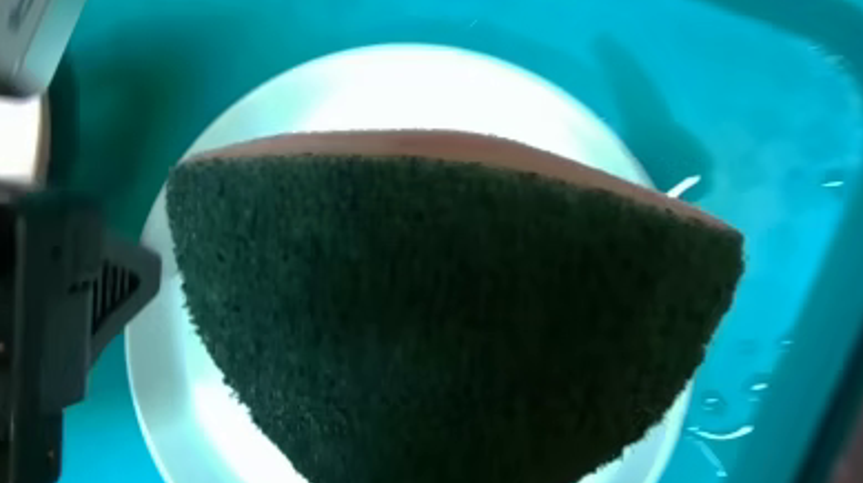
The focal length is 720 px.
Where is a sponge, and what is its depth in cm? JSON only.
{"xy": [458, 309], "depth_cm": 6.5}
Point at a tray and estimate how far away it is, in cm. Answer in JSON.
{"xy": [750, 69], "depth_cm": 23.2}
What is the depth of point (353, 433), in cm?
7.0
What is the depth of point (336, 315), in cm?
6.7
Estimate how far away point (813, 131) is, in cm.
22.8
